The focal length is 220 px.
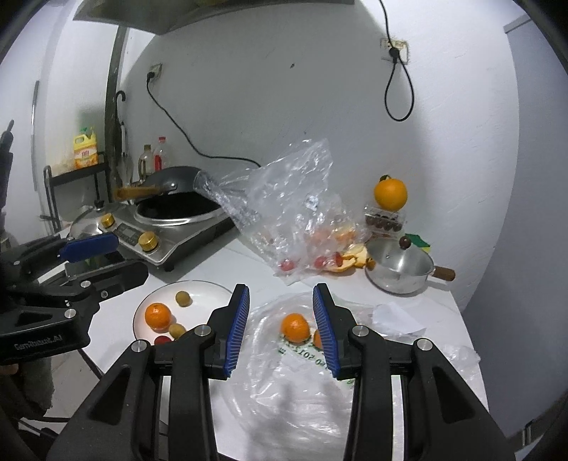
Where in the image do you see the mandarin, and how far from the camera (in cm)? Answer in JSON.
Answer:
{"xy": [295, 327], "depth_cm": 28.2}

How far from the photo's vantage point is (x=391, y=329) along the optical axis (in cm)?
25.6

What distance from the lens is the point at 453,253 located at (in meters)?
0.609

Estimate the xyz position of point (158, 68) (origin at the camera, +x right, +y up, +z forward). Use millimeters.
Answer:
(-563, 754, 682)

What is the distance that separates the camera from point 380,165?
60.7 centimetres

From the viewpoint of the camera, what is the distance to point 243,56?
1.936 feet

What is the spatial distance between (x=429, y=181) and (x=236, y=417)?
752 millimetres

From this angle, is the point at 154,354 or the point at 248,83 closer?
the point at 154,354

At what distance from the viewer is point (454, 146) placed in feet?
1.617

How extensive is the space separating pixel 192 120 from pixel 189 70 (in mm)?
238

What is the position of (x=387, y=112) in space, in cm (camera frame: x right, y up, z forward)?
(32.5, 36.4, 53.8)

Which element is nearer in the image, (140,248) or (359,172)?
(140,248)

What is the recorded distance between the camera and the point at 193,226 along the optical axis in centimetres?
45.5

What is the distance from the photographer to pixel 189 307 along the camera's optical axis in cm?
33.5

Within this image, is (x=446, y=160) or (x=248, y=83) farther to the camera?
(x=248, y=83)

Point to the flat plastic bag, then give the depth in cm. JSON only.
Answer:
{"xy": [296, 393], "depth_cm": 21.8}

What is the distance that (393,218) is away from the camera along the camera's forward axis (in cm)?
54.9

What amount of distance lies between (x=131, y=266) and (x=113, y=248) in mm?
66

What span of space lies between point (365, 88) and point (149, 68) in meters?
0.974
